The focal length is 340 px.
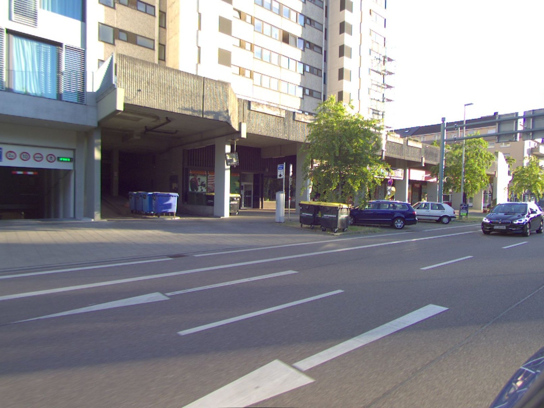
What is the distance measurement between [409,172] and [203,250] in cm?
2922

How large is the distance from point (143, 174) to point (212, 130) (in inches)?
491

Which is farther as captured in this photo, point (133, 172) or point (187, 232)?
point (133, 172)

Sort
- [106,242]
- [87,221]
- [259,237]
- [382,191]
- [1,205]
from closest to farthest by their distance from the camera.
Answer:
[106,242] → [259,237] → [87,221] → [1,205] → [382,191]

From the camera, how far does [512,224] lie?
15828mm

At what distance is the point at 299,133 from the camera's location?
863 inches

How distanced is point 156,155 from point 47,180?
816cm

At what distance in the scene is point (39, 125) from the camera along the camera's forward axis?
15.1m

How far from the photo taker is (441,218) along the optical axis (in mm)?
23588

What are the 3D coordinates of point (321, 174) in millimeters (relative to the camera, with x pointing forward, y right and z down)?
(18636, 2707, -1558)

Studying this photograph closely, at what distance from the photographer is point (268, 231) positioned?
1505 centimetres

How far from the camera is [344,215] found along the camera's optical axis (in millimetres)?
15512

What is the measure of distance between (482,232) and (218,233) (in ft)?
41.9

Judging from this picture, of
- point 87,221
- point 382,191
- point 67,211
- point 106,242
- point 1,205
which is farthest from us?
point 382,191

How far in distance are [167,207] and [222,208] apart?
3.47 metres

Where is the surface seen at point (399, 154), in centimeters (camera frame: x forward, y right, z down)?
(3013, 1119, -419)

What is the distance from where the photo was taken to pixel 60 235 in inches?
449

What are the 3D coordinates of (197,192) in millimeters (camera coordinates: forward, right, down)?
(23569, -5249, -754)

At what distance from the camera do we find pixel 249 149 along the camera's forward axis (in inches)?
1109

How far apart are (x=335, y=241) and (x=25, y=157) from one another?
14548 mm

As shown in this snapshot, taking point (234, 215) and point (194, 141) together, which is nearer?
point (234, 215)

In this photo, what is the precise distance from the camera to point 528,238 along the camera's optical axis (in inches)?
556

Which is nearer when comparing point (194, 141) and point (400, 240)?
point (400, 240)
